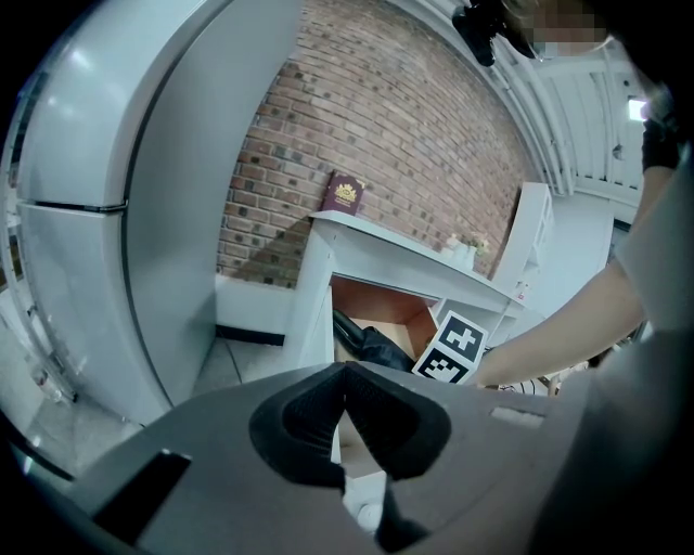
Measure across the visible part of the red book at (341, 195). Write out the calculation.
True size ≈ 16.1 cm
Opposite edges: (325, 189), (359, 202)
Size in the image = √((359 − 325)² + (202 − 189)²) = 36 px
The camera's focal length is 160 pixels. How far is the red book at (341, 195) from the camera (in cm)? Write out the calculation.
Distance = focal length × true size ÷ size in the image = 160 × 16.1 ÷ 36 = 71.6 cm
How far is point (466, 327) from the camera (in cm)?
18.8
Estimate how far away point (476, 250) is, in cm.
98.1
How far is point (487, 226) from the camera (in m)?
1.116
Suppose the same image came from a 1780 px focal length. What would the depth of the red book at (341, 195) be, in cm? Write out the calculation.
Distance = focal length × true size ÷ size in the image = 1780 × 16.1 ÷ 36 = 796.1 cm
